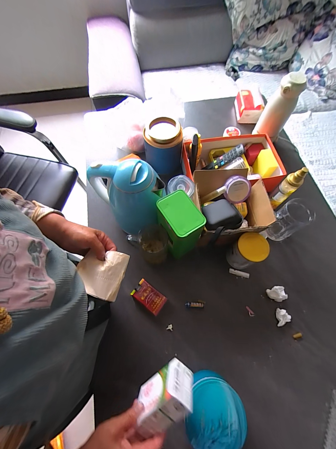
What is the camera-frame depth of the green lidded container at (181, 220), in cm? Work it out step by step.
Edge pixels: (167, 194), (193, 248)
True span across the view ≈ 15.1 cm
Apparent span = √((193 - 167)² + (248 - 194)²) = 60 px
Focal length ≈ 190 px
Distance = focal length · true span / apparent span = 190 · 15.1 / 60 = 47.8 cm
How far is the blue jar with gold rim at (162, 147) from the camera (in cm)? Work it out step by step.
Edge pixels: (162, 116), (162, 175)
True span across the view ≈ 19.9 cm
Apparent span = 175 - 116 = 59 px
Distance = focal length · true span / apparent span = 190 · 19.9 / 59 = 64.1 cm
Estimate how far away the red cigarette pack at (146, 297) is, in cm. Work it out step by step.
Edge pixels: (136, 287), (162, 308)
True span across the view ≈ 8.9 cm
Apparent span = √((162 - 136)² + (308 - 287)²) = 33 px
Distance = focal length · true span / apparent span = 190 · 8.9 / 33 = 51.2 cm
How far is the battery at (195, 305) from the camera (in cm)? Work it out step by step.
Edge pixels: (185, 304), (204, 304)
True span across the view ≈ 5.1 cm
Apparent span = 204 - 185 = 19 px
Distance = focal length · true span / apparent span = 190 · 5.1 / 19 = 51.0 cm
